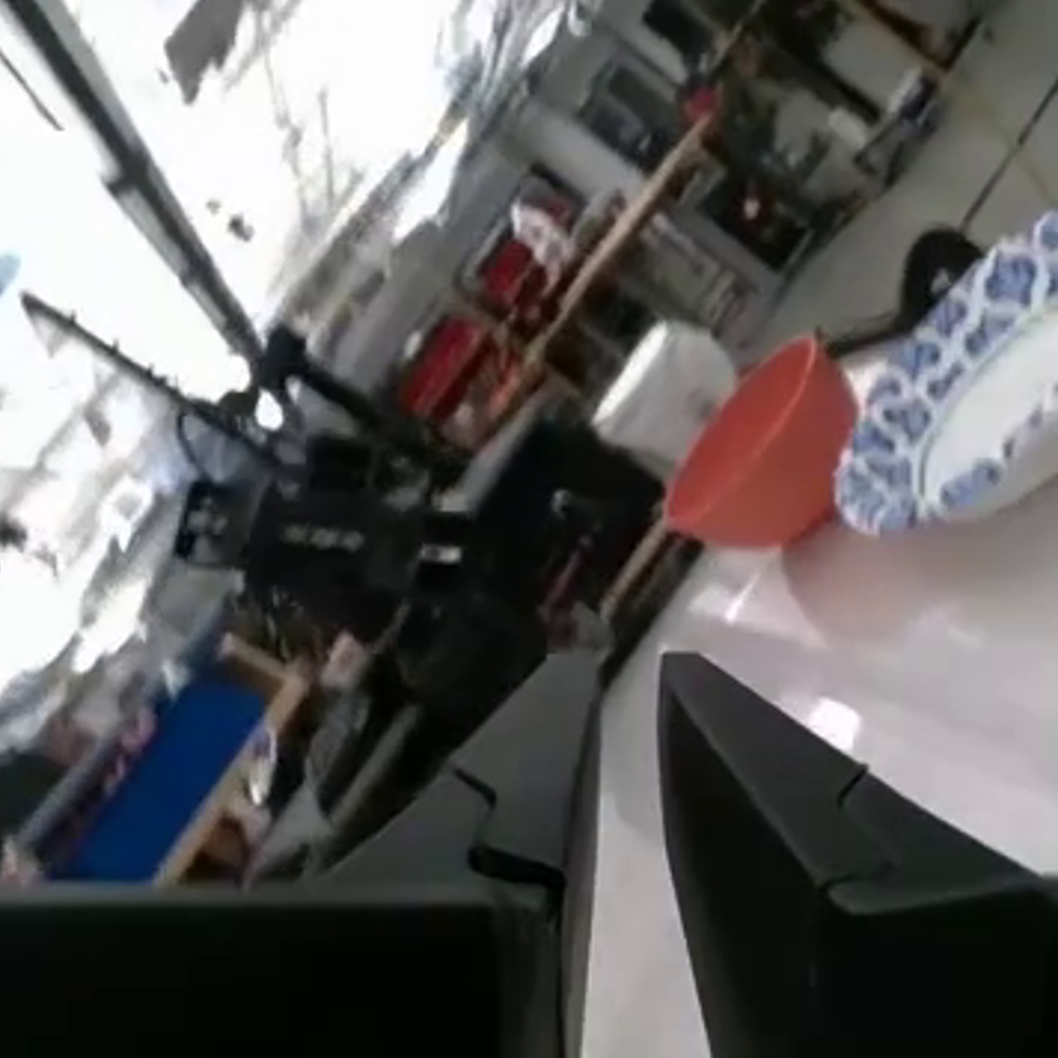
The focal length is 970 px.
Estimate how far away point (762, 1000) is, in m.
0.072
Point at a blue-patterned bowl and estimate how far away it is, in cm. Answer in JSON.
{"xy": [985, 408], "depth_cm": 50.4}
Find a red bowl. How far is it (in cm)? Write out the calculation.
Location: (753, 482)
Edge pixels: (716, 544), (839, 373)
Apparent size = sqrt((839 - 716)**2 + (544 - 373)**2) = 211 px
True size ~ 13.2 cm
Distance from the camera = focal length * true size / apparent size = 970 * 13.2 / 211 = 60.7 cm
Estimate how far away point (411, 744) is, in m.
1.249
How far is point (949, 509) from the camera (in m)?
0.423
